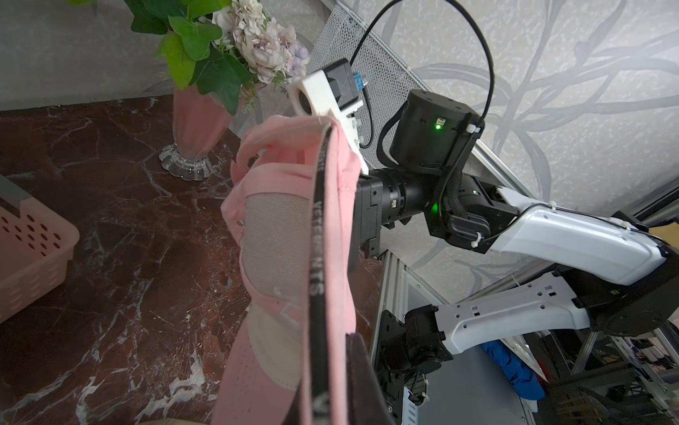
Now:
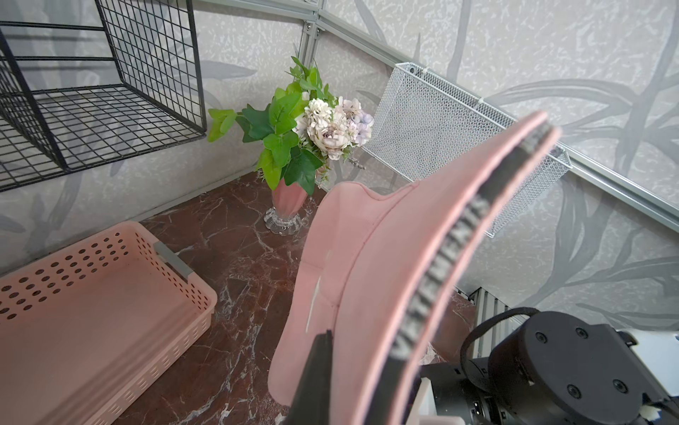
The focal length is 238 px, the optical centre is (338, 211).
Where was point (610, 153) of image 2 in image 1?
[491, 137]
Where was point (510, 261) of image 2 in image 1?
[413, 225]
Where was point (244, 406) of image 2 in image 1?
[122, 376]
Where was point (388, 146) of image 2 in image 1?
hidden
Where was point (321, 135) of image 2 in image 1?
[251, 45]
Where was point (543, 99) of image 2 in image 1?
[454, 81]
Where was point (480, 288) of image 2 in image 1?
[386, 250]
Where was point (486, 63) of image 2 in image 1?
[416, 35]
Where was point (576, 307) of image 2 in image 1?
[454, 263]
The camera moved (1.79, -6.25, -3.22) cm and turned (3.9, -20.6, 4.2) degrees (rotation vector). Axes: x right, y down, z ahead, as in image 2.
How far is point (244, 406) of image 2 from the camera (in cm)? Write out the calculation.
In image 1: (122, 376)
Lens distortion: small, but non-square pixels can throw off triangulation
Depth: about 35.2 cm
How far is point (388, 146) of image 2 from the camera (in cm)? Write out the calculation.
In image 1: hidden, so can't triangulate
Depth: about 64.9 cm
